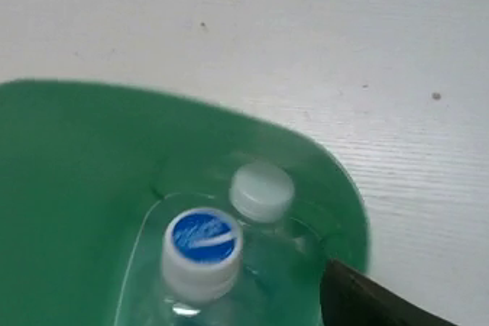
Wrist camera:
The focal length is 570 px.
the bin at x=15, y=215 left or right of hand	left
